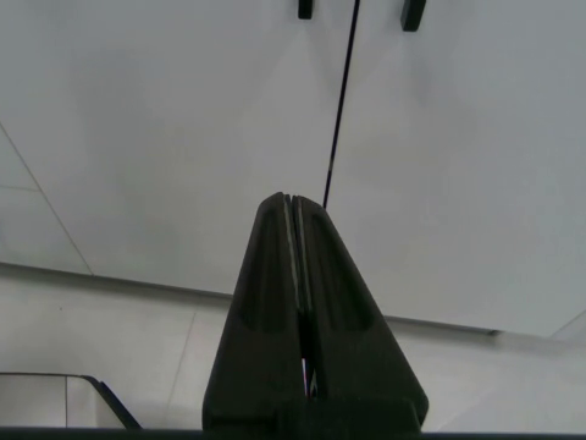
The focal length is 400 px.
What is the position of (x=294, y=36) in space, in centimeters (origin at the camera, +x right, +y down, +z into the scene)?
(0.1, -17.0, 36.7)

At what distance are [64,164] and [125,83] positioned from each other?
0.597 ft

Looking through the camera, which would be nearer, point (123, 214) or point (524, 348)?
point (123, 214)

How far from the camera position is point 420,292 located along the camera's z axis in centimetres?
73.0

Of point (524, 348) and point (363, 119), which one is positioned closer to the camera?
point (363, 119)

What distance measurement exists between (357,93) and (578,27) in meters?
0.19

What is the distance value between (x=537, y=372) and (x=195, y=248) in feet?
2.18

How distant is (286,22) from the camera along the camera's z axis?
1.173 ft

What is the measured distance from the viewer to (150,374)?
0.70 metres

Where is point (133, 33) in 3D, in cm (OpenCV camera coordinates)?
(-15.4, -17.9, 36.7)

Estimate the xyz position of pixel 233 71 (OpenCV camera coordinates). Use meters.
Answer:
(-0.061, -0.150, 0.398)

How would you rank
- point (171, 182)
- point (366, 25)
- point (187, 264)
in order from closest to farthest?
point (366, 25) → point (171, 182) → point (187, 264)

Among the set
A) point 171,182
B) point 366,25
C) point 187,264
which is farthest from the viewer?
point 187,264

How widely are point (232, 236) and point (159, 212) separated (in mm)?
120

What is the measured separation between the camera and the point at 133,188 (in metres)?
0.55

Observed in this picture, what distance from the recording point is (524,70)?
0.38 m

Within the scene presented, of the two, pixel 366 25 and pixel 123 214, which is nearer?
pixel 366 25

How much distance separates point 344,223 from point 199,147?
0.767 ft

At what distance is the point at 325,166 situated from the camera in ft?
1.64

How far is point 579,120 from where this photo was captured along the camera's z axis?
1.394 feet

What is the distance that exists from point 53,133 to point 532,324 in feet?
2.83

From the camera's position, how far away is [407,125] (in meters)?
0.44

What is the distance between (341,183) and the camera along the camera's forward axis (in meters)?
0.52
